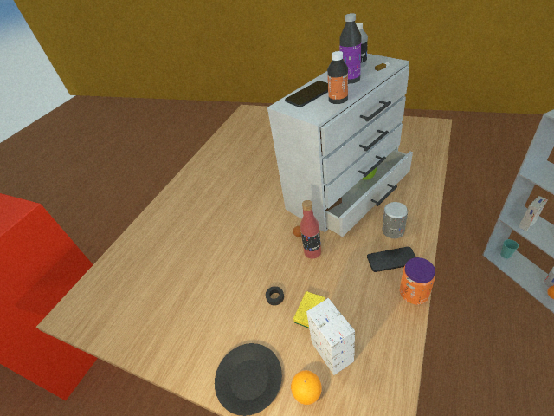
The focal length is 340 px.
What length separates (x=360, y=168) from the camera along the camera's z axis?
118.9 cm

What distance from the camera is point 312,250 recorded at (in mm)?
1122

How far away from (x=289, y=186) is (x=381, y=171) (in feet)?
1.43

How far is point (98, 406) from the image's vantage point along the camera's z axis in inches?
66.77

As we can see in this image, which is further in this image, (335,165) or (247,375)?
(335,165)

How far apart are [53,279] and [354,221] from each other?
1376mm

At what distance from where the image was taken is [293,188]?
1209 millimetres

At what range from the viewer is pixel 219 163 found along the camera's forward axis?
1637 millimetres

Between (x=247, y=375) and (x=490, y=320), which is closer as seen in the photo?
(x=247, y=375)

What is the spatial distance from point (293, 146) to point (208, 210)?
20.56 inches

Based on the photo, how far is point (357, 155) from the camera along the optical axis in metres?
1.14

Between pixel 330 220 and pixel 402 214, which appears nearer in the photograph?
pixel 402 214

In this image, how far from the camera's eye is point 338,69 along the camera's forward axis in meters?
0.93

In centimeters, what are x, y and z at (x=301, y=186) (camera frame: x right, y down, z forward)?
(8.4, -7.3, 116.1)

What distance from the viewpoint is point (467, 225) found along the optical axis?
2.16m

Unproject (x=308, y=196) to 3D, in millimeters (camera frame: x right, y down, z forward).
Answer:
(108, -40, 1165)

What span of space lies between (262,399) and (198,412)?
96.1cm
